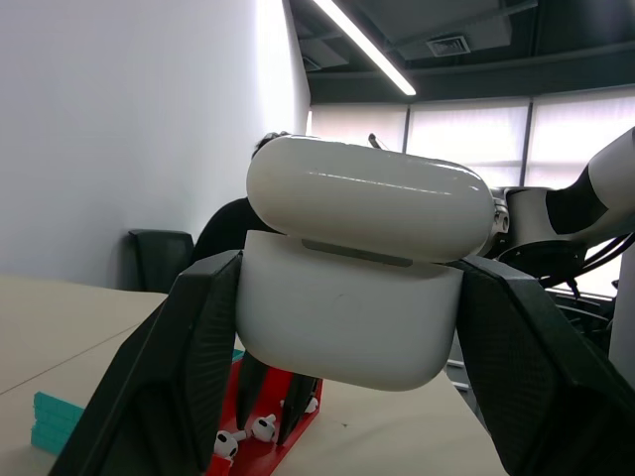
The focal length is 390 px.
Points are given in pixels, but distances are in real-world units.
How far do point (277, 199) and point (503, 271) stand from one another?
0.050 metres

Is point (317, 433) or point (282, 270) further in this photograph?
point (317, 433)

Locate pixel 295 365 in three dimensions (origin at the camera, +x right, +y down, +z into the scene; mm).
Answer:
(-5, 28, 85)

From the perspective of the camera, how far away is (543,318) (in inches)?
2.54

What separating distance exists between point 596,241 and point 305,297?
1.049ft

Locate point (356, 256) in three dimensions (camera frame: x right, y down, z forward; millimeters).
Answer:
(9, 4, 86)

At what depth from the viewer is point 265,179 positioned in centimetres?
7.8

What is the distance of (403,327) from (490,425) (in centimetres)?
2.5

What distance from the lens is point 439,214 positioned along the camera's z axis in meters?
0.074

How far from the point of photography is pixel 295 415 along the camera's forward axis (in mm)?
224

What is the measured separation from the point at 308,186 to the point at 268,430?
26.6 centimetres

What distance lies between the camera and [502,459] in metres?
0.072

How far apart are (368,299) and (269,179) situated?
32mm

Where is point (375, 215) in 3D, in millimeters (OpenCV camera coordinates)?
(11, -5, 75)

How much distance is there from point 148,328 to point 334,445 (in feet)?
0.949

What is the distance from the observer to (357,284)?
0.084 metres

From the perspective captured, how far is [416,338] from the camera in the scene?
0.267ft

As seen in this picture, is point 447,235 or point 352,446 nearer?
point 447,235

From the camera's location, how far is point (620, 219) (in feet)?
0.952

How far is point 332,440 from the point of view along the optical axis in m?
0.318

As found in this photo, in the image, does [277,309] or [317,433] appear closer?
[277,309]
